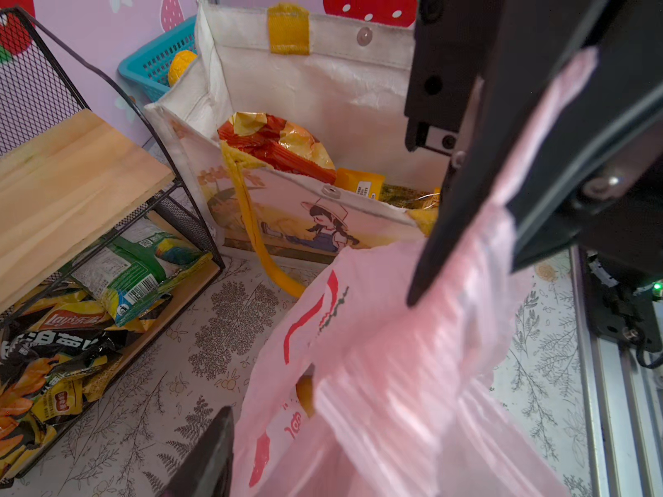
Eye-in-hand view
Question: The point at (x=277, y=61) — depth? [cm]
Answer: Maybe 28.6 centimetres.

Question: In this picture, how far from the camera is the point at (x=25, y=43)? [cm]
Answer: The point at (x=25, y=43) sits about 30.9 centimetres away.

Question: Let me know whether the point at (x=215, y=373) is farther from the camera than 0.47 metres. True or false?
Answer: false

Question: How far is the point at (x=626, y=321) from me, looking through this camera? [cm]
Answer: Roughly 38.6 centimetres.

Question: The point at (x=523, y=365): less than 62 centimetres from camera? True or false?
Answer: true

